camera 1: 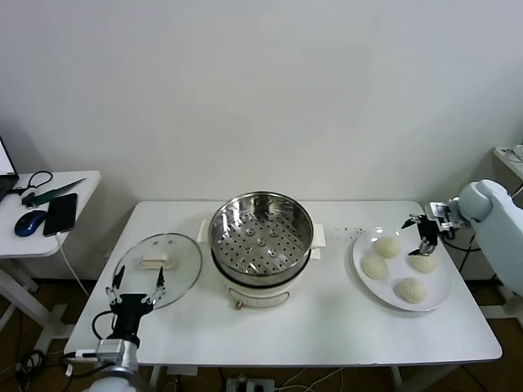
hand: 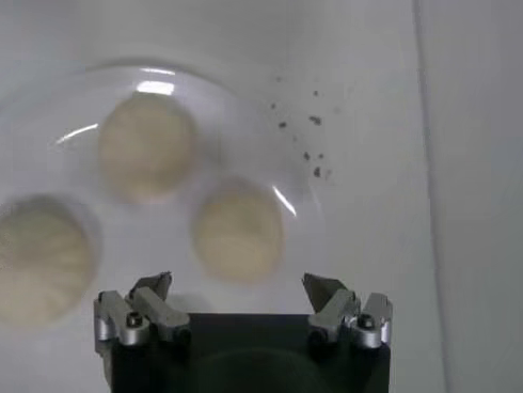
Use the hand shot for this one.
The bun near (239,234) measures 8.7 centimeters across.
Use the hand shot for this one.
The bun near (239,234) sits 32.5 centimeters from the camera.
